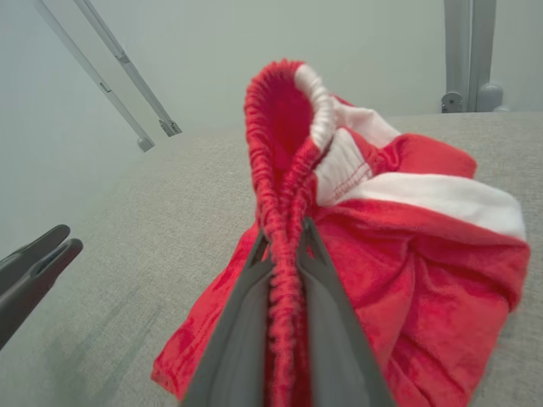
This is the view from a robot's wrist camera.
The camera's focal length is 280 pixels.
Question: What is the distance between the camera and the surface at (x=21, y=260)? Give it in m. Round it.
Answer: 0.20

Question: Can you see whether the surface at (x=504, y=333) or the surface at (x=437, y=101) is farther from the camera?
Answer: surface at (x=437, y=101)

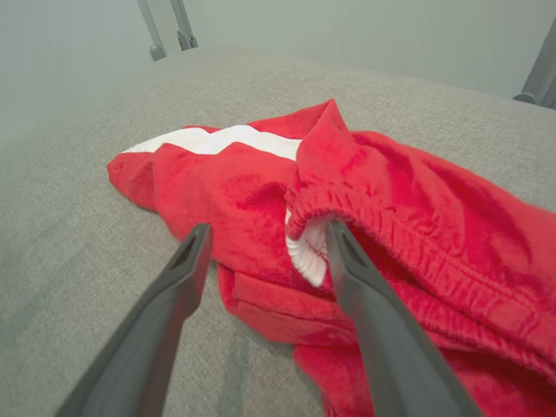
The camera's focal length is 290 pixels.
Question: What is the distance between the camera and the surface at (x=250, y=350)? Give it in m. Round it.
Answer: 0.14

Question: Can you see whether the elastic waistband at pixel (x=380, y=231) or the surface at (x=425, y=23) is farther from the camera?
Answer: surface at (x=425, y=23)

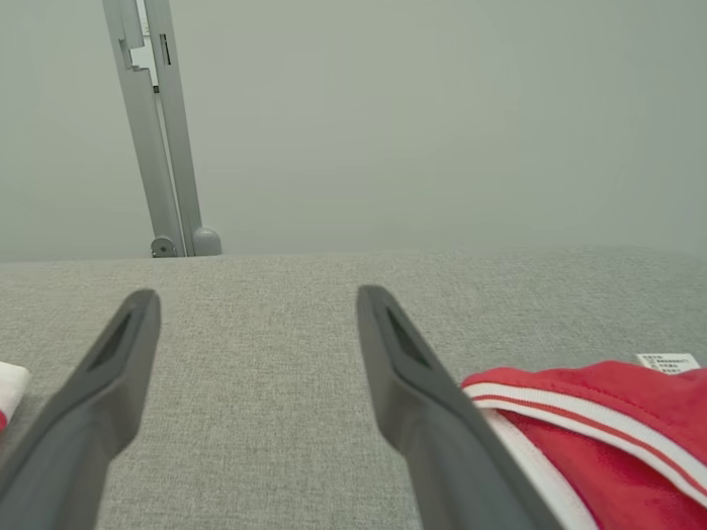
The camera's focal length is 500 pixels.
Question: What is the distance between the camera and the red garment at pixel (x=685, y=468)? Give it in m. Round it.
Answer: 0.19

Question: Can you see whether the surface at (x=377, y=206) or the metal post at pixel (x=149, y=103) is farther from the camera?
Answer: surface at (x=377, y=206)

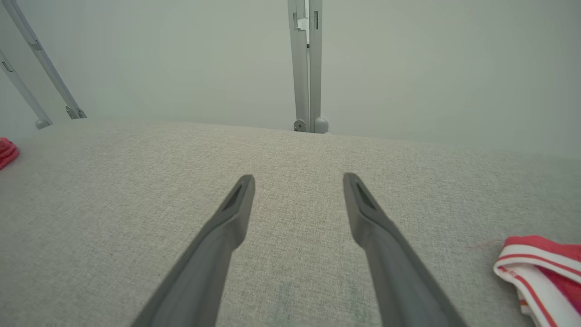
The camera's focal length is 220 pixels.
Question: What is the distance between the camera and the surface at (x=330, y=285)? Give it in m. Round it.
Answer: 0.16

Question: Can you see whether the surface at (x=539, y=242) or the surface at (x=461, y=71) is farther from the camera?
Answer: surface at (x=461, y=71)

